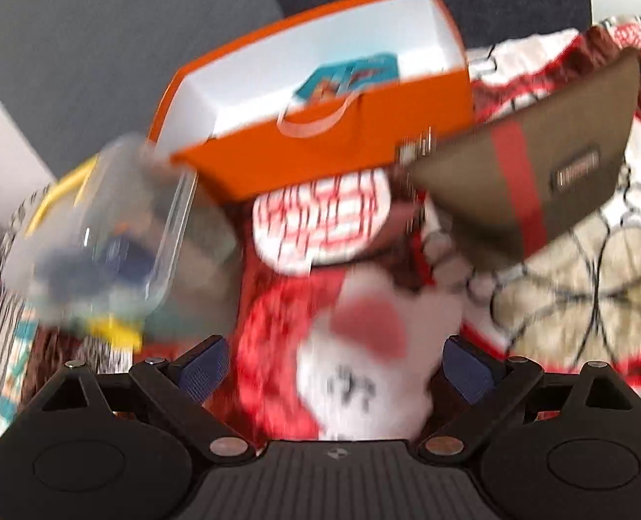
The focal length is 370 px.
* **the point at (424, 407) vs the point at (629, 208) closest:** The point at (424, 407).
* **farther from lens, the point at (22, 231) or the point at (161, 83):** The point at (161, 83).
* **depth at the point at (498, 231):** 22 centimetres.
* **depth of the point at (501, 243):** 23 centimetres.
